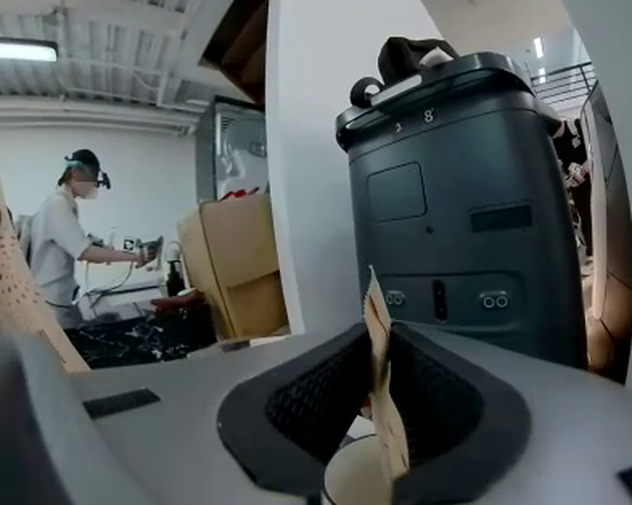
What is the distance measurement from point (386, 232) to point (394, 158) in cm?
17.5

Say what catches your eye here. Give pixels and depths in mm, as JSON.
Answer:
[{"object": "dark grey machine", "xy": [471, 209], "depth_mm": 390}]

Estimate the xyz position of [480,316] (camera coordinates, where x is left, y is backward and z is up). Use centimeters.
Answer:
(-31.3, -41.2, -14.1)

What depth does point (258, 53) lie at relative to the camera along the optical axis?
1.69 m

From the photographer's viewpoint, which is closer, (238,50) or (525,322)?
(525,322)

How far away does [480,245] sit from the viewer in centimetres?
39.1

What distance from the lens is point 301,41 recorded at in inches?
28.69

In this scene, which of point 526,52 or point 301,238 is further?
point 526,52

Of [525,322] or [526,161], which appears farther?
[525,322]

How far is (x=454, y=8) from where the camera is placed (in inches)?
116.79

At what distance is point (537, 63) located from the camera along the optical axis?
2.62 metres

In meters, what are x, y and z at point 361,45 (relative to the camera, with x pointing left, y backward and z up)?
(-0.173, -0.945, 1.041)

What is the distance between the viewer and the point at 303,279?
2.501 feet

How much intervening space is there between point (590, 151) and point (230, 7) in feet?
7.87

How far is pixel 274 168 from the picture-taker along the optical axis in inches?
29.75

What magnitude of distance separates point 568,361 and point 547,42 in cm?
622.7

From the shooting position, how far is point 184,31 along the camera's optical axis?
1351mm

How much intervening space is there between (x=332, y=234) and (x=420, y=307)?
16.18 inches
